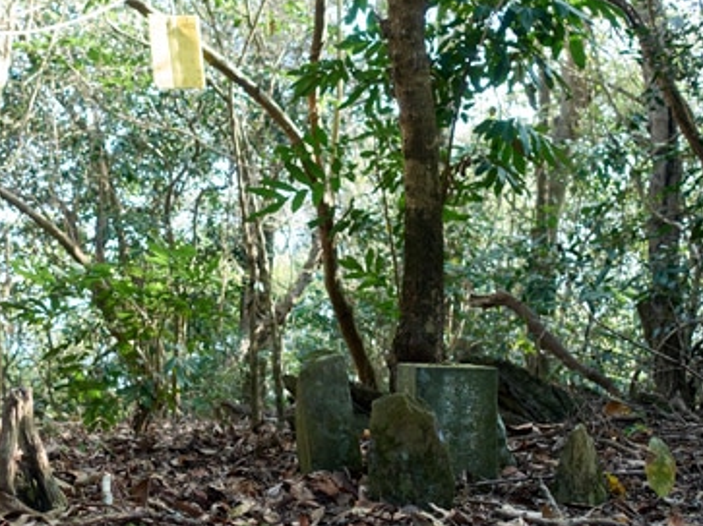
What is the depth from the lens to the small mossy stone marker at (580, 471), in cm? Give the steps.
Opposite edges: (580, 424), (580, 507)
Actual span across the line of sight ≈ 29.9 cm
Apparent span = 507 − 424 = 83 px
Focal length ≈ 1030 px
Depth = focal length × actual span ÷ apparent span = 1030 × 29.9 ÷ 83 = 371.0 cm
